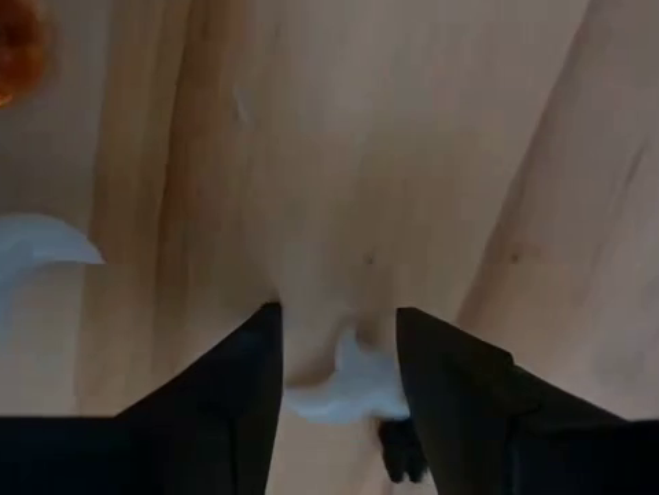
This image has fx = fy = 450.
<question>Gripper vs the white trinket at (339, 388) in the camera picture: move up or move down to point straight at it?</question>
<answer>down</answer>
<question>what is distance of the white trinket at (339, 388) to the camera
I need it in centimetres. Roughly is fine.</question>
<answer>12 centimeters</answer>
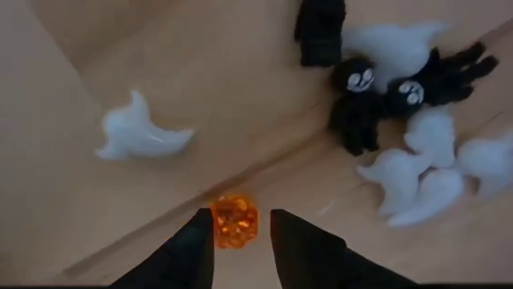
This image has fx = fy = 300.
<question>Gripper vs the lone white ghost at (141, 135) in the camera picture: move up or move down to point straight at it?</question>
<answer>up</answer>
<question>what is distance of the lone white ghost at (141, 135) to the camera
I need it in centimetres. Roughly is fine.</question>
<answer>11 centimeters</answer>
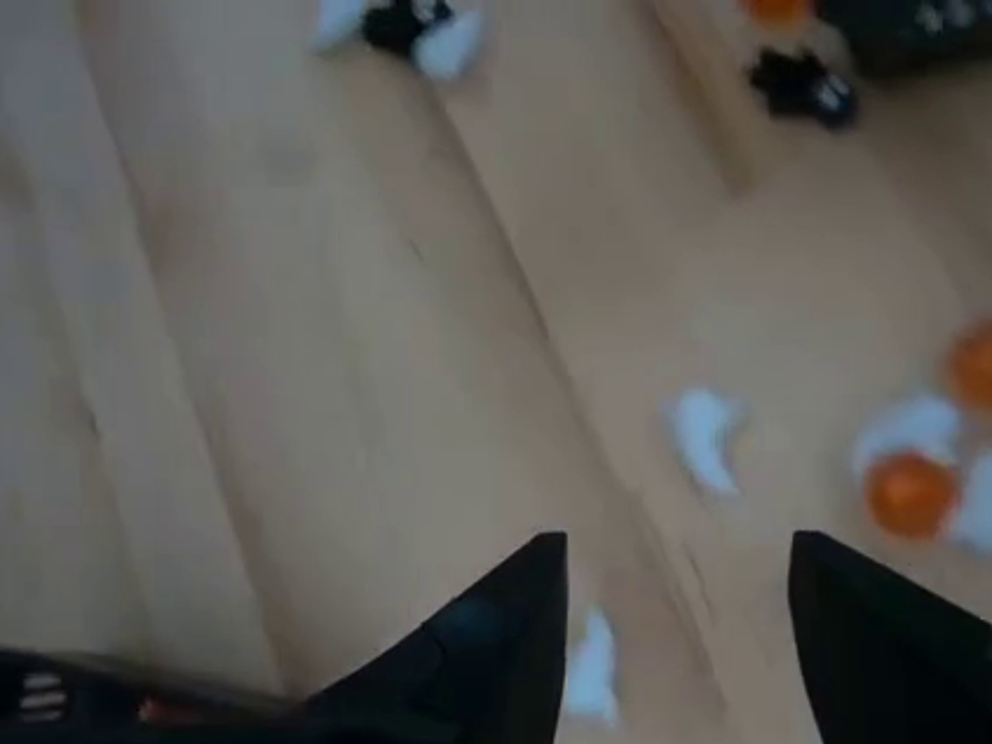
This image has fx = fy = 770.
<question>what is distance of the white ghost at (704, 440) to the camera
I need it in centimetres. Roughly is fine.</question>
<answer>22 centimeters</answer>
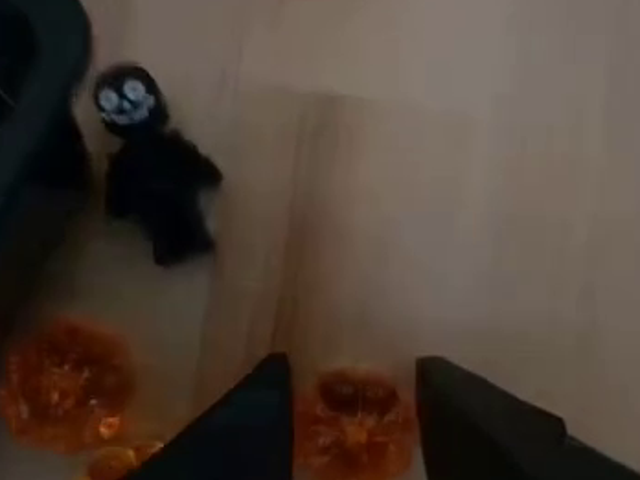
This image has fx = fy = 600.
<question>what is distance of the orange pumpkin at (354, 434) to the camera
I need it in centimetres. Roughly is fine.</question>
<answer>11 centimeters</answer>
